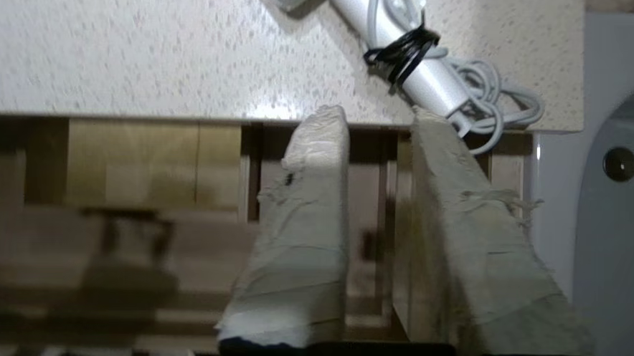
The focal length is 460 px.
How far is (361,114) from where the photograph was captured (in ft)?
1.36

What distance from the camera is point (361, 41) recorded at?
420mm

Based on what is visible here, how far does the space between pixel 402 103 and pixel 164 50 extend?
8.89 inches

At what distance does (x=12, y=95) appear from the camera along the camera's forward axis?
42.8 centimetres

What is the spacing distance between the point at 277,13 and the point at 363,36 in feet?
0.31

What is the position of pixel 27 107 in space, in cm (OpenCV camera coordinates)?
(-26.4, -6.6, 42.7)

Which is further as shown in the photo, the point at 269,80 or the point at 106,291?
the point at 106,291

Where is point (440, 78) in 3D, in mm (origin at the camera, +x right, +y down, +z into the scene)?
(100, -81, 363)

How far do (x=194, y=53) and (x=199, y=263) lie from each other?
2.103 ft

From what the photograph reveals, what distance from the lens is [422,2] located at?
0.42 metres

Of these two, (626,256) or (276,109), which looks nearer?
(276,109)

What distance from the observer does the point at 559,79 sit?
0.41m

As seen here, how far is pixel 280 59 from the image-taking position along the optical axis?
0.42 metres

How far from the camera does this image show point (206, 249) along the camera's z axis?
980mm

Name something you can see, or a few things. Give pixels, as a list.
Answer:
- white coiled cord [489, 92]

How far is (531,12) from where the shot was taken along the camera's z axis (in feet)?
1.37

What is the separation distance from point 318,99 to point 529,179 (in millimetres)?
387
